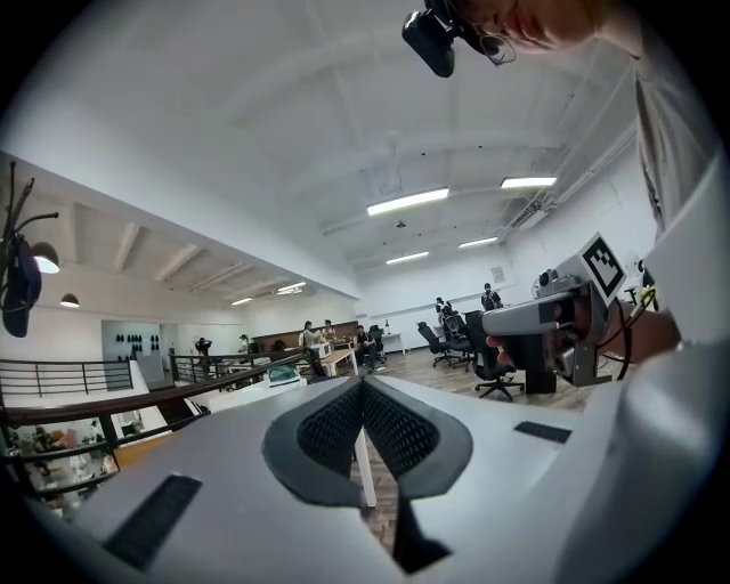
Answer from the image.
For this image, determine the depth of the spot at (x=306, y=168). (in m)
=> 2.20
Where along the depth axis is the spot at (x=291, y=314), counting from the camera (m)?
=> 5.46
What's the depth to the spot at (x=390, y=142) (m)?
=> 1.41
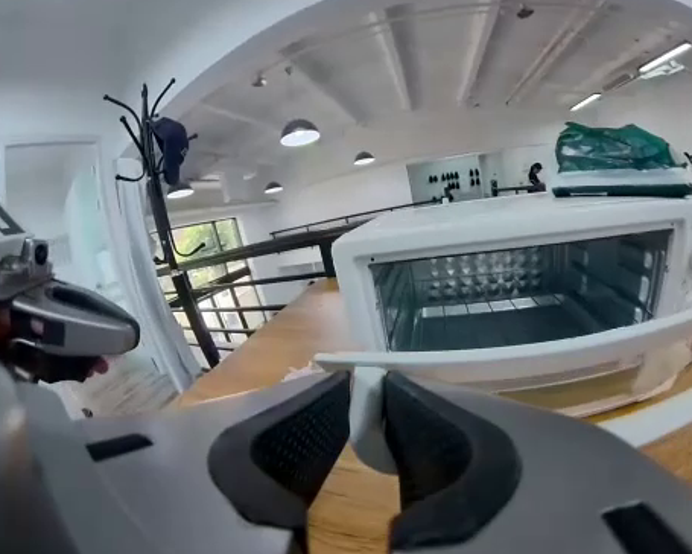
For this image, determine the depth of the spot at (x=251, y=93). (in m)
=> 3.04
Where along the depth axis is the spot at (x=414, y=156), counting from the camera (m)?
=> 5.07
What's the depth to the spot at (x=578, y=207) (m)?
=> 0.12
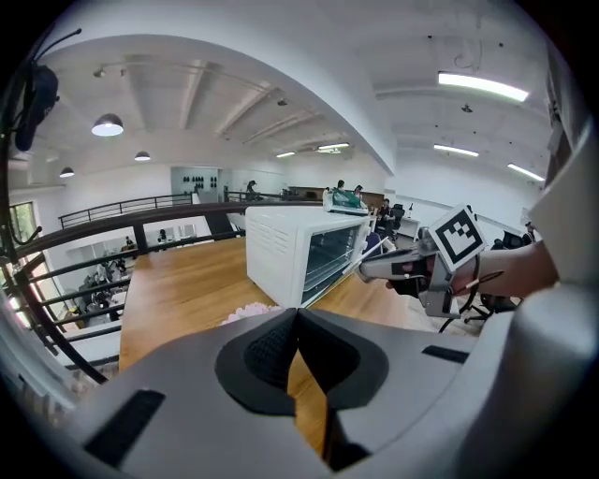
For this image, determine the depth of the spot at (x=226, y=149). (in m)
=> 4.67
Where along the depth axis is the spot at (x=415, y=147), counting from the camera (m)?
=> 3.16
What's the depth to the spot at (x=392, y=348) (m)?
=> 0.05
